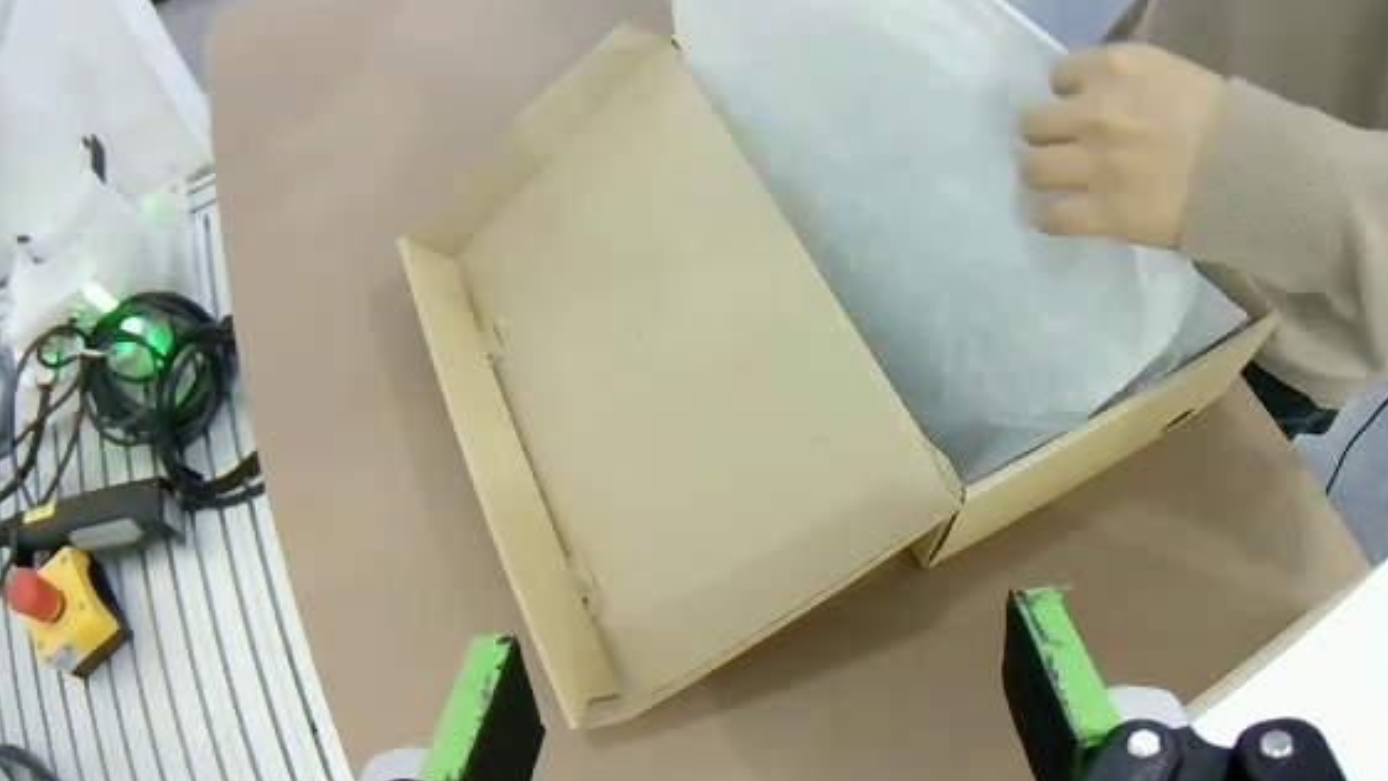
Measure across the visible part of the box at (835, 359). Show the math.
Physical size ~ 28.9 cm
Opposite edges: (700, 92), (937, 561)
Size in pixels = sqrt((937 - 700)**2 + (561 - 92)**2) = 525 px
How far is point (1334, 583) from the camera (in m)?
0.459
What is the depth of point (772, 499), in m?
0.423
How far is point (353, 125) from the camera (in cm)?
66.5
